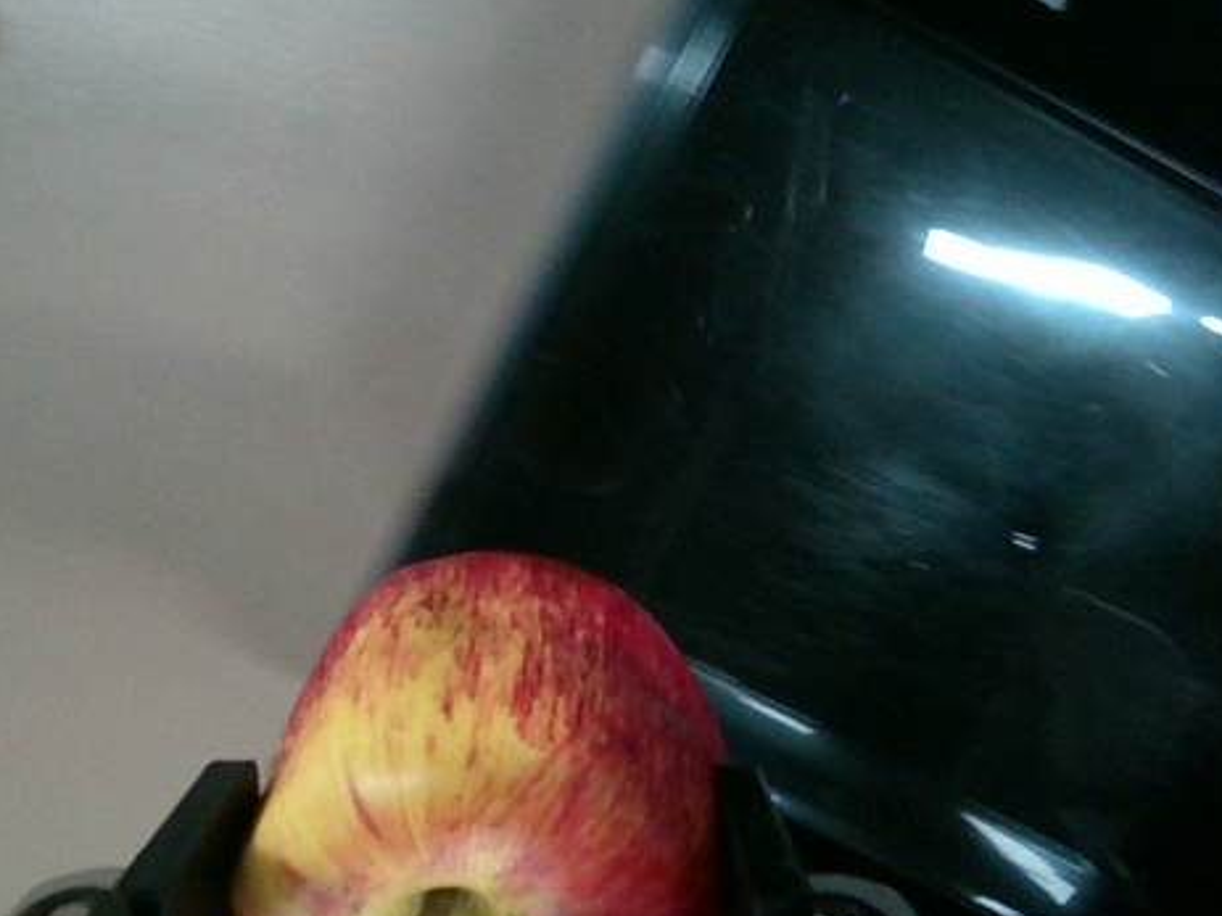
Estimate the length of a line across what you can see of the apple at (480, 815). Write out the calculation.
Physical span ≈ 5.9 cm
Edges: (262, 809), (713, 822)
Apparent span = √((713 - 262)² + (822 - 809)²) = 451 px
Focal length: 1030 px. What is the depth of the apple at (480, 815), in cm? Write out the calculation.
Distance from the camera = focal length · physical span / apparent span = 1030 · 5.9 / 451 = 13.5 cm
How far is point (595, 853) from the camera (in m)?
0.123
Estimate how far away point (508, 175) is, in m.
0.287
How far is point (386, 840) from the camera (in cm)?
12.2
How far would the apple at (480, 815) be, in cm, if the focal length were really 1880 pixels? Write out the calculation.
Distance from the camera = focal length · physical span / apparent span = 1880 · 5.9 / 451 = 24.6 cm
